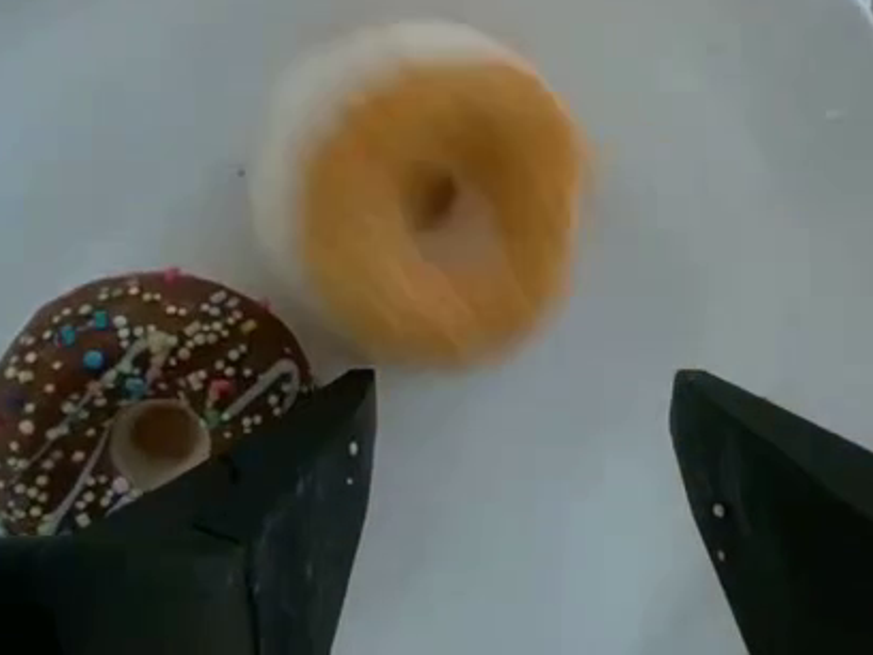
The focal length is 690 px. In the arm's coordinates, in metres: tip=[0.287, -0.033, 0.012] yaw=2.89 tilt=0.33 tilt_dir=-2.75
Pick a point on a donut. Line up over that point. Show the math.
Donut: pixel (150, 368)
Spot straight below the gripper: (481, 379)
Gap right in the picture ~ -0.049 m
Gap up in the picture ~ 0.014 m
Picture right, in the arm's axes = (cos(yaw), sin(yaw)) = (cos(2.89), sin(2.89)) = (-0.969, 0.249)
Picture up, in the arm's axes = (-sin(yaw), cos(yaw)) = (-0.249, -0.969)
Move = gap right * picture right + gap up * picture up = -0.049 * (-0.969, 0.249) + 0.014 * (-0.249, -0.969) = (0.044, -0.026) m
New position = tip + move = (0.287, -0.033) + (0.044, -0.026) = (0.331, -0.059) m
Distance to move = sqrt(0.044**2 + (-0.026)**2) = 0.051 m
Lined up before moving (within 0.02 m)? 0.051 >= 0.02, so no
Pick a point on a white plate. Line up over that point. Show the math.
White plate: pixel (28, 39)
Spot straight below the gripper: (481, 379)
Gap right in the picture ~ -0.064 m
Gap up in the picture ~ 0.053 m
Picture right, in the arm's axes = (cos(yaw), sin(yaw)) = (cos(2.89), sin(2.89)) = (-0.969, 0.249)
Picture up, in the arm's axes = (-sin(yaw), cos(yaw)) = (-0.249, -0.969)
Move = gap right * picture right + gap up * picture up = -0.064 * (-0.969, 0.249) + 0.053 * (-0.249, -0.969) = (0.049, -0.067) m
New position = tip + move = (0.287, -0.033) + (0.049, -0.067) = (0.336, -0.100) m
Distance to move = sqrt(0.049**2 + (-0.067)**2) = 0.083 m
Lined up before moving (within 0.02 m)? 0.083 >= 0.02, so no
